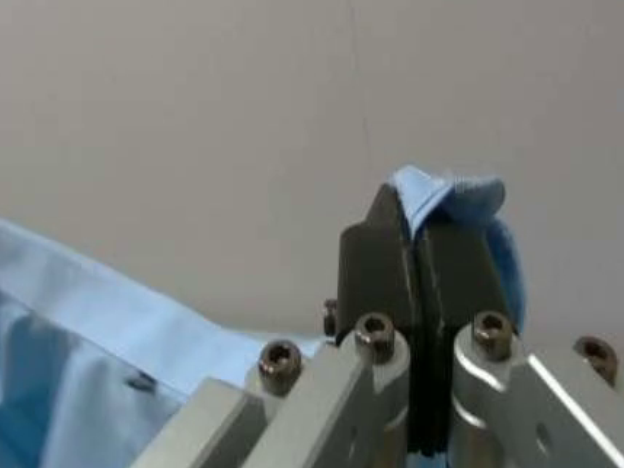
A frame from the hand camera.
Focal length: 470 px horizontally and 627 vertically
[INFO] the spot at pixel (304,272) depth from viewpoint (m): 0.937
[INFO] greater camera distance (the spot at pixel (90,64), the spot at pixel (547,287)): spot at pixel (90,64)
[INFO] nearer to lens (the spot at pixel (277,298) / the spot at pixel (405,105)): spot at pixel (405,105)
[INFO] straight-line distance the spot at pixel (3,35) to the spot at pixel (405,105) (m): 1.136
